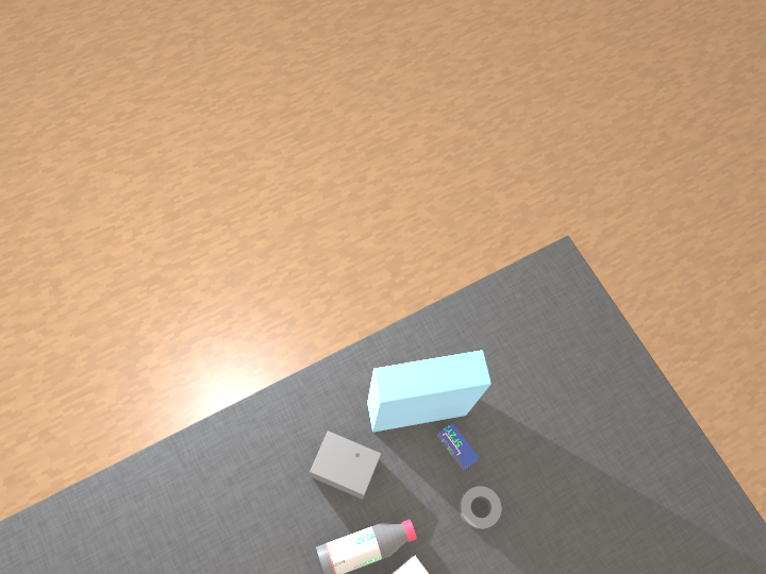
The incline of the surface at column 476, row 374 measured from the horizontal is 0 degrees.
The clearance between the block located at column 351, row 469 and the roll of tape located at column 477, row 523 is 142 mm.
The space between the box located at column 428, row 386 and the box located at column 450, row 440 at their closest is 12 mm.
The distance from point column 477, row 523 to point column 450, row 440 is 130 mm.
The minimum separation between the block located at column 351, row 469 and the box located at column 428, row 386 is 35 mm.
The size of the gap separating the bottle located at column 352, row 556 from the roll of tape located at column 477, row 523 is 80 mm.
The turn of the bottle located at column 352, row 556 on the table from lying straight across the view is 20 degrees.
